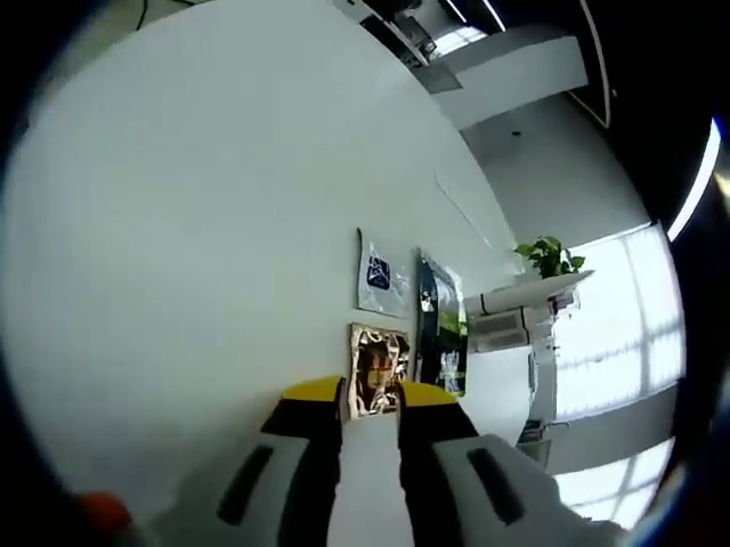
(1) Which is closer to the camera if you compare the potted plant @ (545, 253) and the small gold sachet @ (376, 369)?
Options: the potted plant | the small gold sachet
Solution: the small gold sachet
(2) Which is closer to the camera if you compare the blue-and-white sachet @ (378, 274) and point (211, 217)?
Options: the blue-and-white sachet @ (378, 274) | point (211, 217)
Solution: point (211, 217)
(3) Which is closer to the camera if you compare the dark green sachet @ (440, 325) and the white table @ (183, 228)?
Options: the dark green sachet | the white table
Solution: the white table
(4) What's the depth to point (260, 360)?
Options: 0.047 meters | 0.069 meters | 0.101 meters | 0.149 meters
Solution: 0.101 meters
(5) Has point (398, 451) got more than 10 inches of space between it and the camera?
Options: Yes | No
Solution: No
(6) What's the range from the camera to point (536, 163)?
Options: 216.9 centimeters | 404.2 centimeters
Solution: 216.9 centimeters
